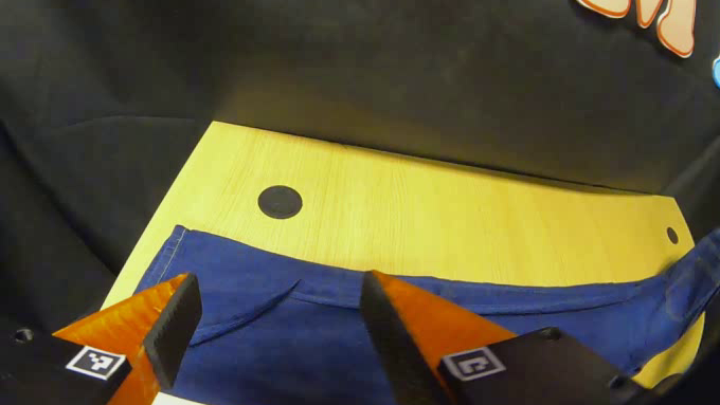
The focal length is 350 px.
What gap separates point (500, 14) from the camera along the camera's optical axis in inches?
9.55

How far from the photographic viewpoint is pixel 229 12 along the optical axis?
0.250 metres

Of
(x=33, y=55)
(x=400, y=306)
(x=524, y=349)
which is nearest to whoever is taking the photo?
(x=524, y=349)

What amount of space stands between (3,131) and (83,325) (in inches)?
17.10

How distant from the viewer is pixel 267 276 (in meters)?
0.289

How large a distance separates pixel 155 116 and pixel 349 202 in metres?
0.277

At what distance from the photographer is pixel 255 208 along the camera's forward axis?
0.350m

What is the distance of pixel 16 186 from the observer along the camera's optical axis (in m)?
0.313

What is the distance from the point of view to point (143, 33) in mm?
256

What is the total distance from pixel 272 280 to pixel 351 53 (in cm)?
25.2

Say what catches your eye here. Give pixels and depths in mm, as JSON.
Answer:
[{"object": "yellow wooden table", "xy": [457, 220], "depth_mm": 397}, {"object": "black cloth wall", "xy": [246, 51], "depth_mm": 294}]

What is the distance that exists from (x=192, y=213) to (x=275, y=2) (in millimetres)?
255

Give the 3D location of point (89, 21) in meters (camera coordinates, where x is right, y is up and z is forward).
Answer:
(-0.280, 0.209, 0.221)

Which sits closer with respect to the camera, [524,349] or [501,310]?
[524,349]

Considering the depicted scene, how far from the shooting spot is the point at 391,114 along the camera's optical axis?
370mm

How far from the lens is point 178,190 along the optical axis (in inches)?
13.27

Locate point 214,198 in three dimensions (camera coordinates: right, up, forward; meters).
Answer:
(-0.157, 0.002, 0.345)
